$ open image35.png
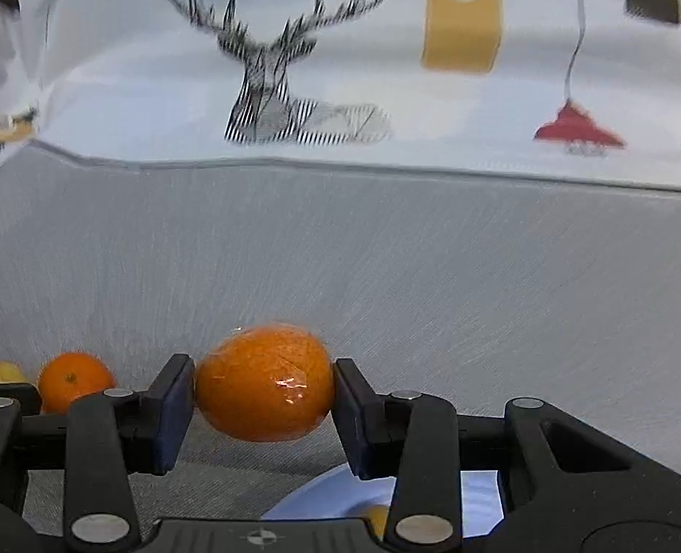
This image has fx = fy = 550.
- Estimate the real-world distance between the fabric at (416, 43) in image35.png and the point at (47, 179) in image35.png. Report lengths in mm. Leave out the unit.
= 305
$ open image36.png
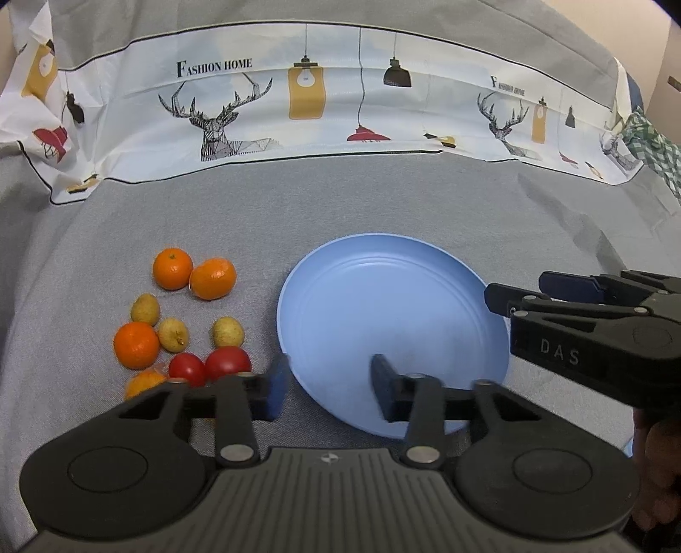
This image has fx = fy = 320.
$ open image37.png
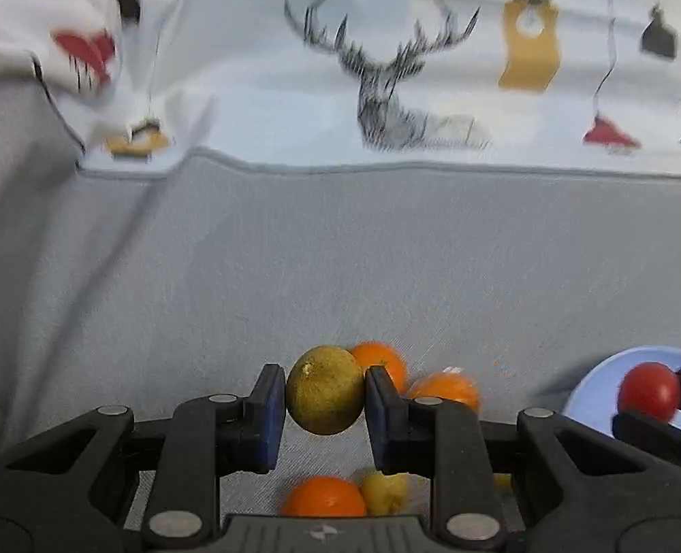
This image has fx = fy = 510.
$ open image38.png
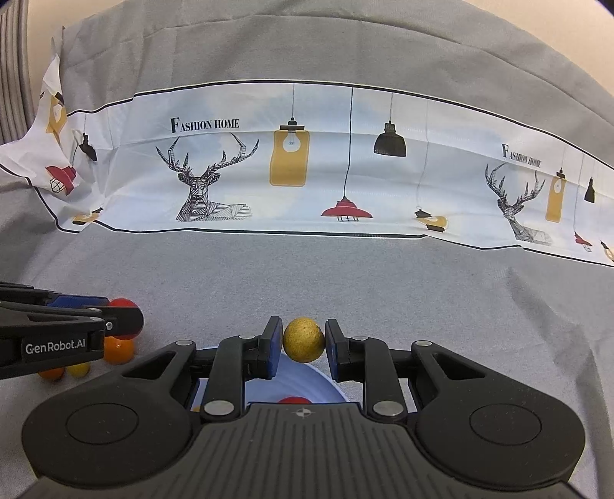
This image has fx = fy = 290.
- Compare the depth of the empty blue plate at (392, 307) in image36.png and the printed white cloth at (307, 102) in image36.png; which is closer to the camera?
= empty blue plate
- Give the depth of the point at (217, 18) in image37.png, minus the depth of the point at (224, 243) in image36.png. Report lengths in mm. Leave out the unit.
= 110
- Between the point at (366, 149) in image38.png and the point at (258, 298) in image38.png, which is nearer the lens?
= point at (258, 298) in image38.png
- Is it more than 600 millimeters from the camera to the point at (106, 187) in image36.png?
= no
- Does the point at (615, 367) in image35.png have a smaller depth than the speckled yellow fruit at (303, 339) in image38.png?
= no
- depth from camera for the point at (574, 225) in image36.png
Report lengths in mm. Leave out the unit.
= 418
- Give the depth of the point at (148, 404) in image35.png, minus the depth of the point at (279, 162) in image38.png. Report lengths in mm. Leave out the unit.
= -369
